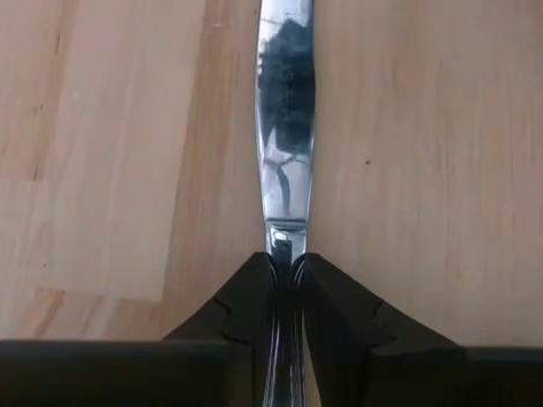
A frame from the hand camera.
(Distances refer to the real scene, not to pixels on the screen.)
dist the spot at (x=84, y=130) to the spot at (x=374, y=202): 94 mm.
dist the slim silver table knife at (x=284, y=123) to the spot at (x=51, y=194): 76 mm.
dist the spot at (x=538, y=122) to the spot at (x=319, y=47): 69 mm.
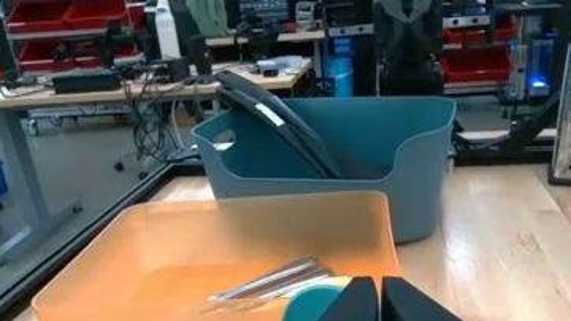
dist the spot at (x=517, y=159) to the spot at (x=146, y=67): 2211 mm.
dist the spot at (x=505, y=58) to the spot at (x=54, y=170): 3776 mm.
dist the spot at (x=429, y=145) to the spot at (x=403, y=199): 59 mm.
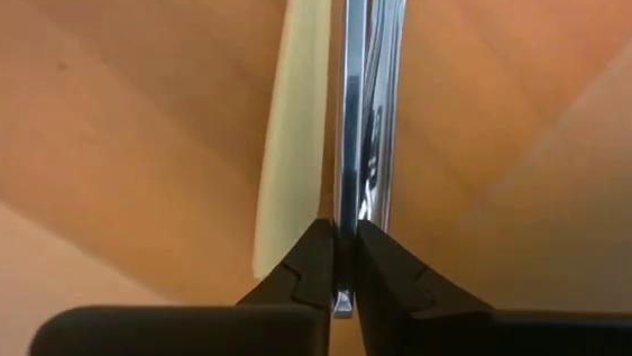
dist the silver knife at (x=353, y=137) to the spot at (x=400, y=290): 41 mm.
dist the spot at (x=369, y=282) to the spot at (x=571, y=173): 103 mm.
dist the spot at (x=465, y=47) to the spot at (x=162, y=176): 117 mm.
